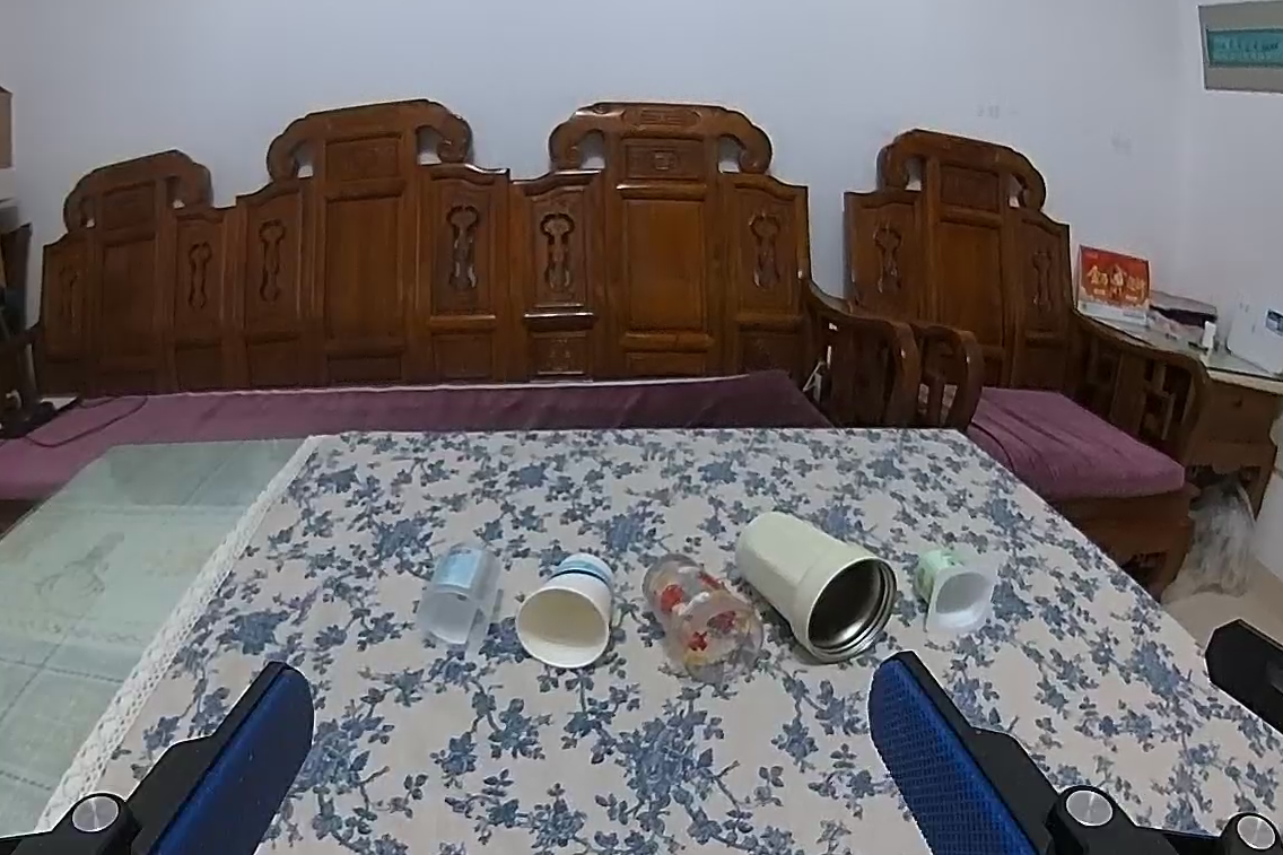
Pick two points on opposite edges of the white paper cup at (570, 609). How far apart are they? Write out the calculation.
Real span ≈ 6.7 cm
Edge pixels: (521, 605), (610, 614)
Apparent span = √((610 - 521)² + (614 - 605)²) = 89 px
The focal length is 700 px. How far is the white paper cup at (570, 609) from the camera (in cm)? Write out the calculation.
Distance from the camera = focal length · real span / apparent span = 700 · 6.7 / 89 = 52.7 cm
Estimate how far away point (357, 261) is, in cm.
154.2
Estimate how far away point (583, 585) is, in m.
0.520
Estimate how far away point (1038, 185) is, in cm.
148.4
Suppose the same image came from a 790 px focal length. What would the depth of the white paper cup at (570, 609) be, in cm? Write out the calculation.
Distance from the camera = focal length · real span / apparent span = 790 · 6.7 / 89 = 59.5 cm
